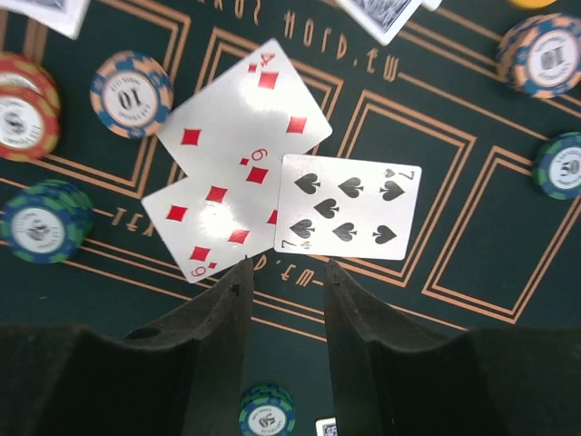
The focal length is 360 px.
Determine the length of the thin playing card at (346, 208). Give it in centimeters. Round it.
~9 centimeters
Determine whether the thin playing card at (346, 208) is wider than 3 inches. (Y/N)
N
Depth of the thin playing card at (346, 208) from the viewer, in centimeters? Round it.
~23 centimeters
